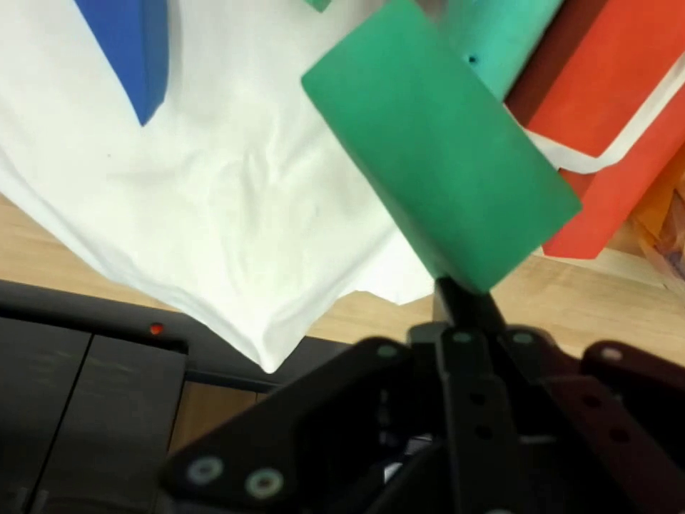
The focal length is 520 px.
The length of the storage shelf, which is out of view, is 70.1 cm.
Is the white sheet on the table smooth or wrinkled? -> Wrinkled
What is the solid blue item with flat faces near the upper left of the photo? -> Block
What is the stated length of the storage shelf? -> The stated length of the storage shelf is 70.1 cm.
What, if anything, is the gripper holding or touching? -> A green block
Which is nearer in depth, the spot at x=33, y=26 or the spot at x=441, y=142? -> the spot at x=441, y=142
